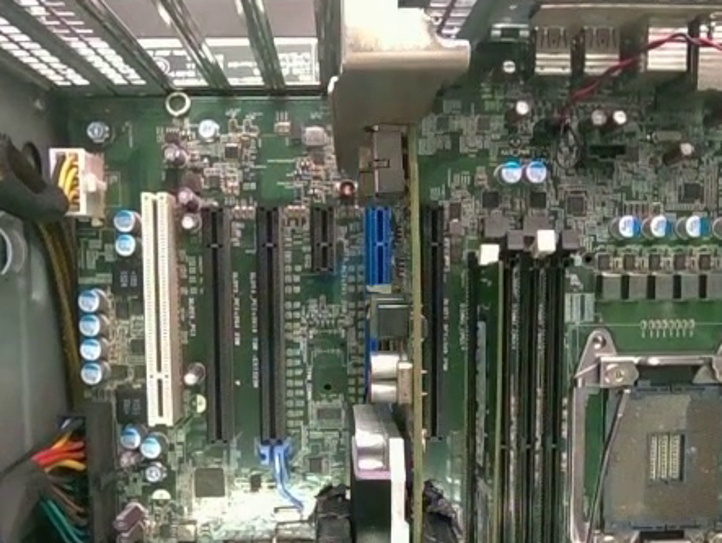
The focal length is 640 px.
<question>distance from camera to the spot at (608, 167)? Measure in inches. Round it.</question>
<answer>approx. 10 in</answer>
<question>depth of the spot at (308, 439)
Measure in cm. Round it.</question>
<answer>approx. 25 cm</answer>
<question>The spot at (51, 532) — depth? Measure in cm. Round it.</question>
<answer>approx. 21 cm</answer>
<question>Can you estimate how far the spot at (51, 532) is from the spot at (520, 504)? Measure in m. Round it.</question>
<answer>approx. 0.17 m</answer>
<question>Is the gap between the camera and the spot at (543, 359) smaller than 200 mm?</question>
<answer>no</answer>
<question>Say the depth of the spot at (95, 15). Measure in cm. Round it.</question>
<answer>approx. 17 cm</answer>
